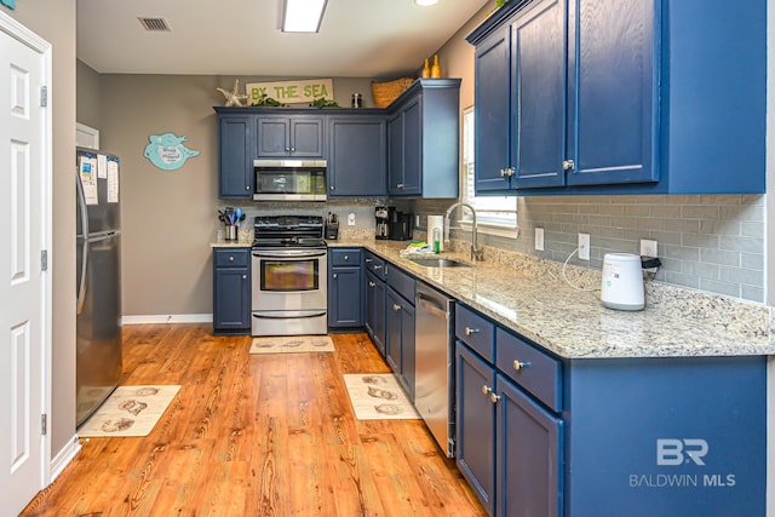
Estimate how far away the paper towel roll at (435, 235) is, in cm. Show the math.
Endpoints: (435, 215), (435, 252)
Actual size ≈ 28.2 cm
Size in the image = 252 - 215 = 37 px
Focal length ≈ 630 px
Distance = focal length × actual size / size in the image = 630 × 28.2 / 37 = 480.2 cm
